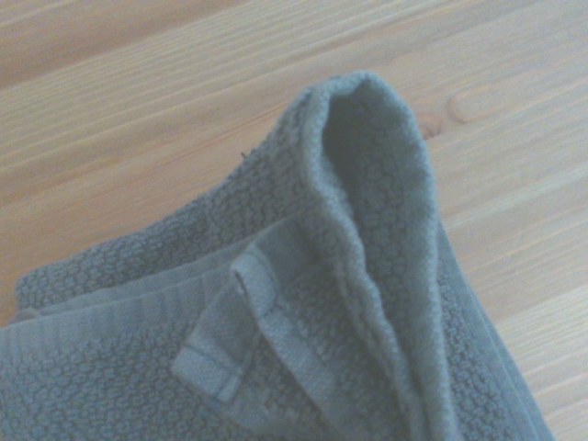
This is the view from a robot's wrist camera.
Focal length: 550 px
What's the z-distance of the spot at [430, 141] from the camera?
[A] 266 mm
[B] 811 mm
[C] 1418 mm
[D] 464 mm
[A]
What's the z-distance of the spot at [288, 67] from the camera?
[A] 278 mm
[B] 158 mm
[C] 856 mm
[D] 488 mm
[A]
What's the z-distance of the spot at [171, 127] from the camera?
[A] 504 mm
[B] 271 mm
[B]
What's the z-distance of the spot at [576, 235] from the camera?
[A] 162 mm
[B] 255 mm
[B]
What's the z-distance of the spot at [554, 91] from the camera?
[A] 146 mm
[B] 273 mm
[B]
